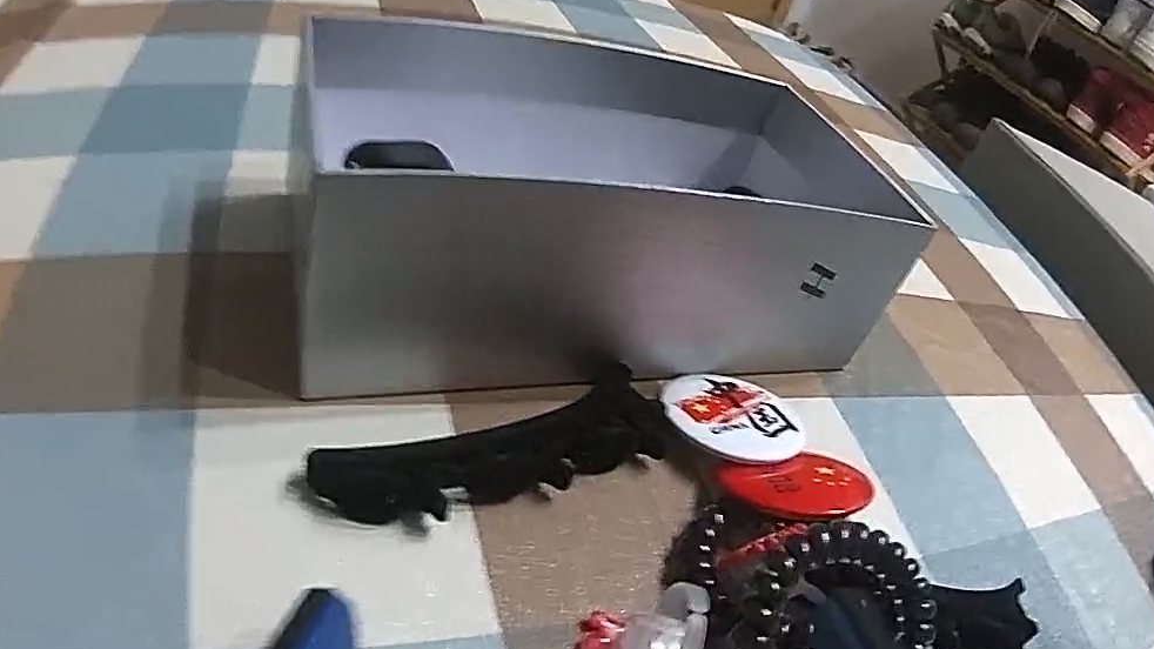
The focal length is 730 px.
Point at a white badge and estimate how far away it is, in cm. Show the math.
Location: (729, 415)
Opposite edges: (661, 396), (806, 441)
Span in the image = sqrt((806 - 661)^2 + (441 - 396)^2) = 152 px
Physical span: about 4.2 cm
Depth = focal length * physical span / span in the image = 730 * 4.2 / 152 = 20.2 cm
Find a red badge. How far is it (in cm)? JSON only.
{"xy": [813, 484], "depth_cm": 17.7}
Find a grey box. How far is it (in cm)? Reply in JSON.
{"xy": [584, 235], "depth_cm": 16.2}
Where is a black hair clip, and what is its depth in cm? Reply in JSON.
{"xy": [376, 484], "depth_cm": 15.0}
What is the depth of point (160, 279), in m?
0.18
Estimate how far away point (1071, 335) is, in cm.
35.4
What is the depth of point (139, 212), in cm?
19.5
